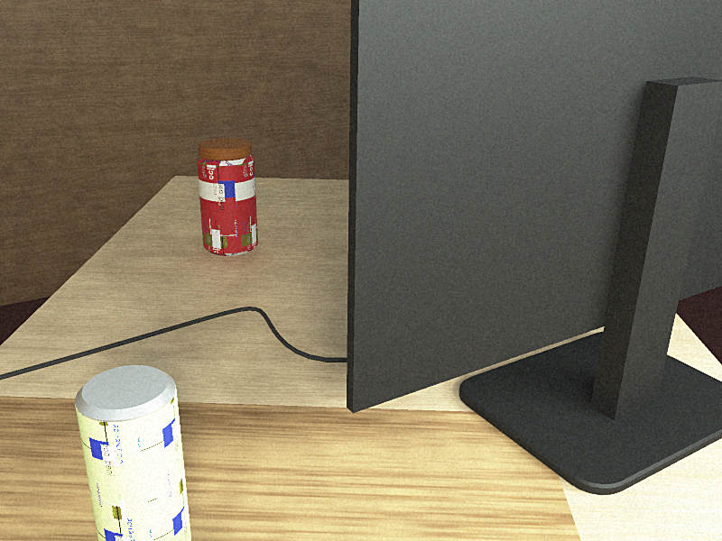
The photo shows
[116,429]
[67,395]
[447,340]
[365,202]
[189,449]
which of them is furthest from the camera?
[67,395]

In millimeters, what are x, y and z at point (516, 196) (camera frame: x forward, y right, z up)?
(460, 103, 49)

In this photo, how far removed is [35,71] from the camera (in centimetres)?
263.7

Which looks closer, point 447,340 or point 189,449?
point 447,340

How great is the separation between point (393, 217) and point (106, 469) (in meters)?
0.21

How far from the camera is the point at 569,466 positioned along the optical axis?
0.52 meters

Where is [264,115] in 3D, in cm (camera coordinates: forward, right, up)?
(318.2, -43.9, 70.7)

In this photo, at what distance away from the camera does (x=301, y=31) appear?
3134mm

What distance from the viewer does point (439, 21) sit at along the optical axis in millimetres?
381

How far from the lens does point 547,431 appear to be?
559 mm

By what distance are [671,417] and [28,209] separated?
275.2 centimetres

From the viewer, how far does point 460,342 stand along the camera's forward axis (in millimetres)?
479

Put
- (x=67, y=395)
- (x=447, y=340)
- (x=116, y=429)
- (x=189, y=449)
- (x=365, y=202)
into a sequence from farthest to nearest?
(x=67, y=395) > (x=189, y=449) > (x=447, y=340) > (x=365, y=202) > (x=116, y=429)

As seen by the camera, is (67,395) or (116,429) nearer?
(116,429)

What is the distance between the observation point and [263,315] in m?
0.76

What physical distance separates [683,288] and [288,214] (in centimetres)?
62.6

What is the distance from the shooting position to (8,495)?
493 millimetres

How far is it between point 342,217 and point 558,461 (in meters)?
0.62

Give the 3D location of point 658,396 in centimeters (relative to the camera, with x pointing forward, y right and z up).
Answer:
(60.9, 26.0, -11.0)

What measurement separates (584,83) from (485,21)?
9.9 cm

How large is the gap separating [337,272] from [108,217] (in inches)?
92.68

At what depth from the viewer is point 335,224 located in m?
1.04

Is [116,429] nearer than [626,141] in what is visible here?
Yes
